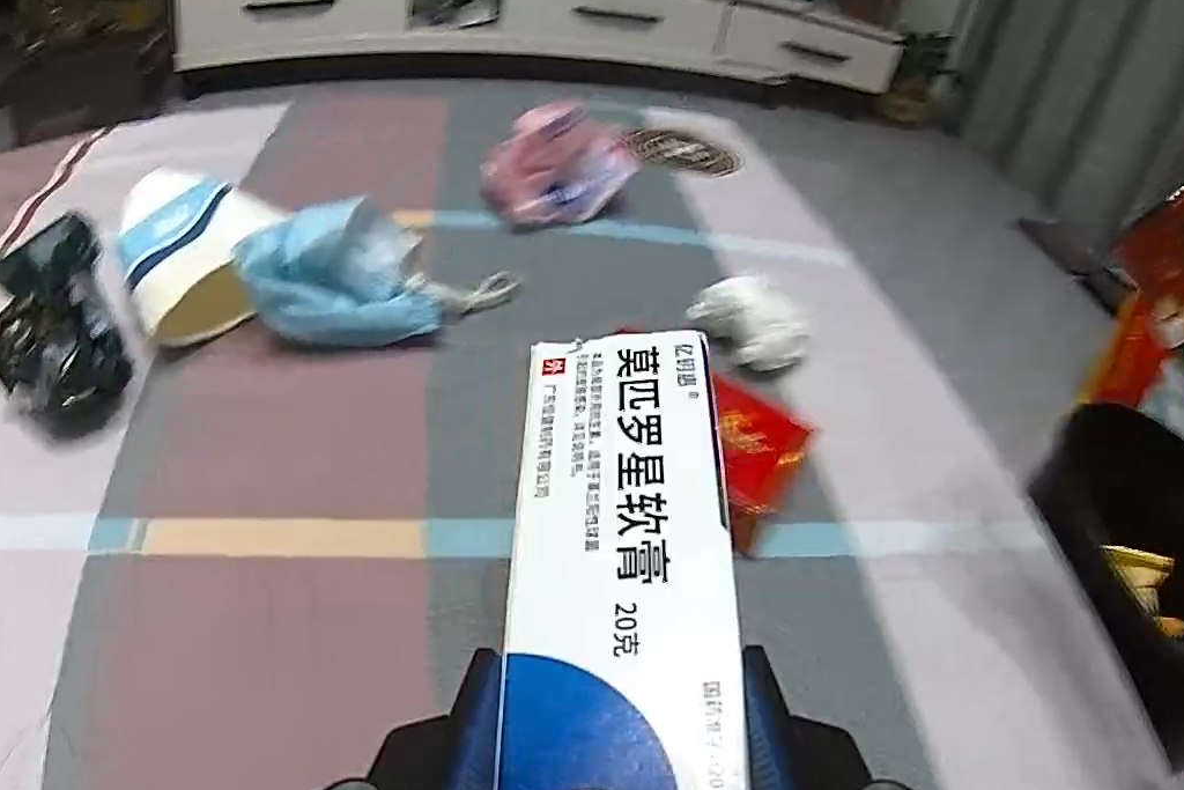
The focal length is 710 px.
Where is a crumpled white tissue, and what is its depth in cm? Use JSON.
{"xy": [756, 320], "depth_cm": 30.6}
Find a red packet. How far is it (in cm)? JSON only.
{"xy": [761, 451], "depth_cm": 25.4}
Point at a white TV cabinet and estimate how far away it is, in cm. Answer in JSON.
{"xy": [528, 15], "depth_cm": 151.7}
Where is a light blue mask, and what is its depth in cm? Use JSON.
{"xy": [332, 278], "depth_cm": 26.3}
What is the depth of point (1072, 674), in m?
0.240
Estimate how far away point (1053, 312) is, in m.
1.455
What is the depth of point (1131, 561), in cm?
36.2
